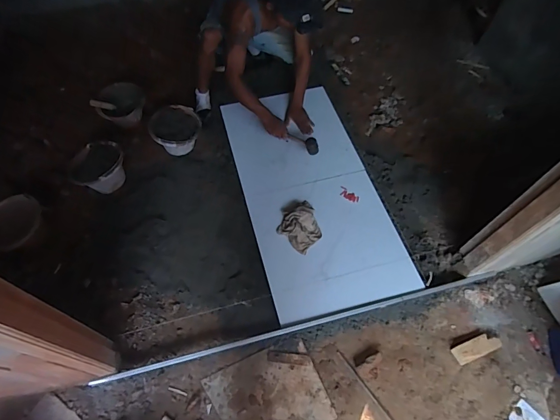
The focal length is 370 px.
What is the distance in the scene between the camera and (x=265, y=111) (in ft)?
5.54

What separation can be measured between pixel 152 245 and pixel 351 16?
188.5 centimetres

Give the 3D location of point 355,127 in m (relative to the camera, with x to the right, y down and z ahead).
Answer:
(0.387, -0.429, 1.911)

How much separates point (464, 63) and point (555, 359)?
1.54m

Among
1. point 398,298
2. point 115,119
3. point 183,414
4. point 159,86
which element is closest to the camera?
point 183,414

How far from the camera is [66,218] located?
1484 millimetres

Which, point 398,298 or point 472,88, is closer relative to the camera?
point 398,298

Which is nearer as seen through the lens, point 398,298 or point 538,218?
point 538,218

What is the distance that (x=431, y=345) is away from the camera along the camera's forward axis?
1450 mm

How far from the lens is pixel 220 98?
6.034 ft

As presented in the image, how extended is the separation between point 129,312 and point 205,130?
2.963 ft

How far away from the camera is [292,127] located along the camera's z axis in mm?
1725

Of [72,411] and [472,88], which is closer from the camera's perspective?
[72,411]

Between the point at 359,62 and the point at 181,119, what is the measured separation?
3.681 ft

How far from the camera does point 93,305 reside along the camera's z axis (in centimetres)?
143.4

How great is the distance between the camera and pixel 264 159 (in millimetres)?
1684

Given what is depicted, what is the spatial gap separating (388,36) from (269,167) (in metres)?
1.27

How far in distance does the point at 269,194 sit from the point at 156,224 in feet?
1.69

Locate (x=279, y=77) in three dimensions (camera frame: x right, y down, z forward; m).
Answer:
(-0.008, -0.742, 2.010)

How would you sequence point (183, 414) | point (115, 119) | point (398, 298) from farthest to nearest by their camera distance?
1. point (115, 119)
2. point (398, 298)
3. point (183, 414)

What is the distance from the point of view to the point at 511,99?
2.00 meters

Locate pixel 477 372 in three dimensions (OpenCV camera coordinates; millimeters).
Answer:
(689, 566, 1397)

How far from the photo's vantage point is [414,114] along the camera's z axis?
1.97 meters
